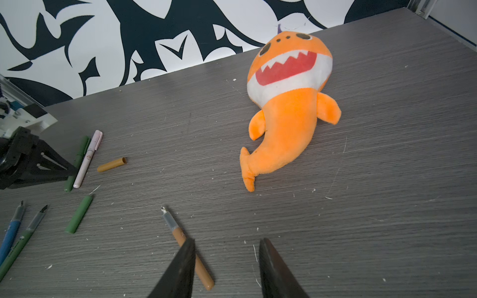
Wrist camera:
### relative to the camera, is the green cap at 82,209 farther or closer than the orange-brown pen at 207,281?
farther

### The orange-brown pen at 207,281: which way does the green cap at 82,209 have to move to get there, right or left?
right

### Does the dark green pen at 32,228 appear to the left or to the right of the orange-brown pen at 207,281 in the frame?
left

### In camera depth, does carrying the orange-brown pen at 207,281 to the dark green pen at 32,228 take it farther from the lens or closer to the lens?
farther

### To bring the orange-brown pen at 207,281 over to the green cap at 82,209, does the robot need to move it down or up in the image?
up

